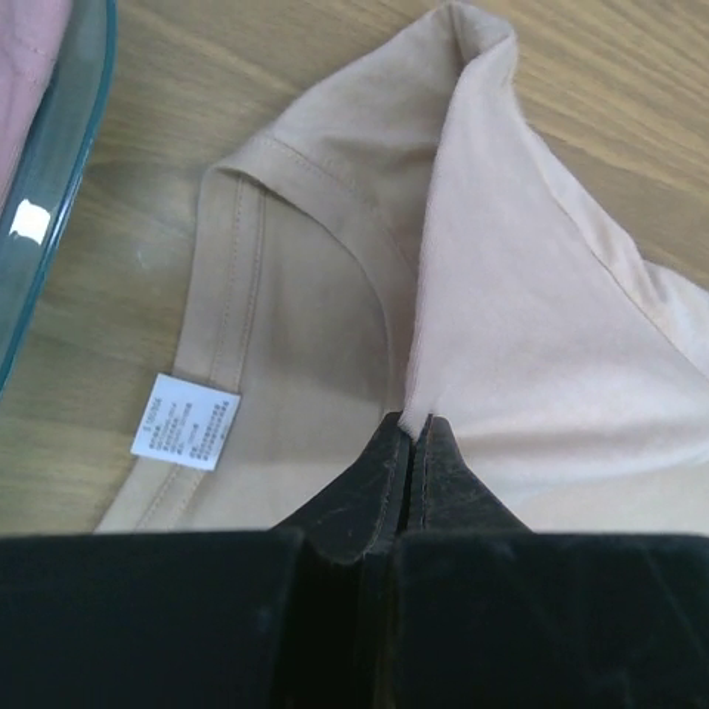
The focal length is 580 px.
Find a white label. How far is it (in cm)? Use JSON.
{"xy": [189, 417], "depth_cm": 21.9}
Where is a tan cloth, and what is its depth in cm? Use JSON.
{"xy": [579, 368], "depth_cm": 25.7}
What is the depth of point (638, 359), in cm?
27.4
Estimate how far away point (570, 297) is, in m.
0.255
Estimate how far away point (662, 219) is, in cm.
30.0
